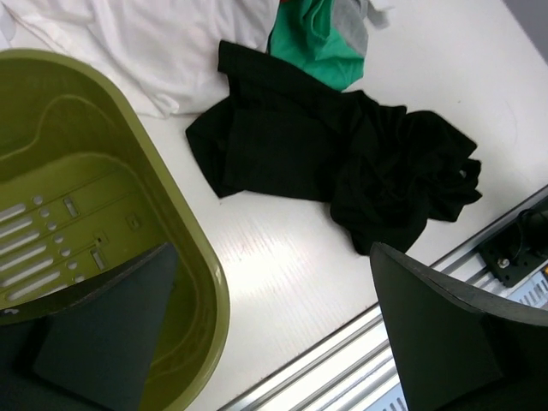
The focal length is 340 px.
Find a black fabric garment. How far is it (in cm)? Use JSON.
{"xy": [288, 136], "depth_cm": 41.5}
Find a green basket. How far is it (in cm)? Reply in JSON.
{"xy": [90, 194], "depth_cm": 36.4}
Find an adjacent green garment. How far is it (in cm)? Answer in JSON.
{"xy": [305, 38], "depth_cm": 42.4}
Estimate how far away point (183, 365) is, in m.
0.269
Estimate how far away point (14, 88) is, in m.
0.254
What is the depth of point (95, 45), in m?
0.417
